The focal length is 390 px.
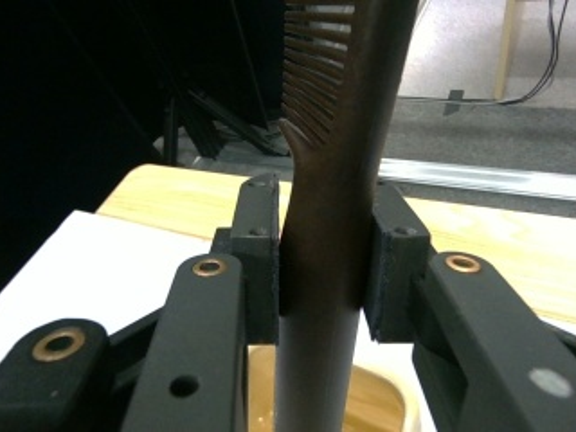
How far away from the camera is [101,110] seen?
1119 millimetres

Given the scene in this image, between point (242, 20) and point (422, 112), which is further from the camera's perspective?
point (422, 112)

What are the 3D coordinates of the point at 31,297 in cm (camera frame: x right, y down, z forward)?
(-25.7, 8.2, 38.9)

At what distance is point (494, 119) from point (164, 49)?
42.58 inches

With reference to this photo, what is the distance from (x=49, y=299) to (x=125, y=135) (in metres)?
0.93

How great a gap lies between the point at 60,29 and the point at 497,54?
141.7 cm

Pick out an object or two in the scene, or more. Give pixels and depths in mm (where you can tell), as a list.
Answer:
- dark brown comb (337, 170): 76 mm
- cream cup (373, 396)

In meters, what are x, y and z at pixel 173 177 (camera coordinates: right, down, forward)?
(-0.140, -0.047, 0.480)

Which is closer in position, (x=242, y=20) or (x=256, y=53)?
(x=242, y=20)

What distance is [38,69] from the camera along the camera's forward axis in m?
0.94

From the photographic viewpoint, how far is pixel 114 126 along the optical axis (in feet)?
3.82

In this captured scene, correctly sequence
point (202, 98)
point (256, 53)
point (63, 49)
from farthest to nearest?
1. point (202, 98)
2. point (256, 53)
3. point (63, 49)

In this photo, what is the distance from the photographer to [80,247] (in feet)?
1.36

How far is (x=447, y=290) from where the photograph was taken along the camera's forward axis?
66 mm

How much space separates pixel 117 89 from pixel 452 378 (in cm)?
128.4

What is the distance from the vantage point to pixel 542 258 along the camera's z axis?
0.29m

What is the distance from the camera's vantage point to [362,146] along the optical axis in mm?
74

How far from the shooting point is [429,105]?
1421mm
